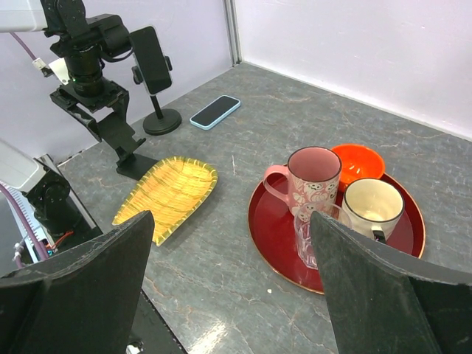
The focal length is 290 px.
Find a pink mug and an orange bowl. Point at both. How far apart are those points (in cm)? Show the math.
Pink mug: pixel (312, 171), depth: about 48.1 cm
Orange bowl: pixel (363, 162), depth: about 56.5 cm
Offset in the image plane: about 12.5 cm
Depth offset = 56.5 - 48.1 = 8.4 cm
Straight-line distance = sqrt(offset in the image plane^2 + depth offset^2) = sqrt(12.5^2 + 8.4^2) = 15.1 cm
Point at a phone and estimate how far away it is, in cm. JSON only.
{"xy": [225, 105], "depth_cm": 84.1}
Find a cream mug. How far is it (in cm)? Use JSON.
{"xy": [372, 203], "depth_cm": 49.3}
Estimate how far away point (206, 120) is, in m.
0.800
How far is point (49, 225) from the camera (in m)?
0.553
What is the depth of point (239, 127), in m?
0.776
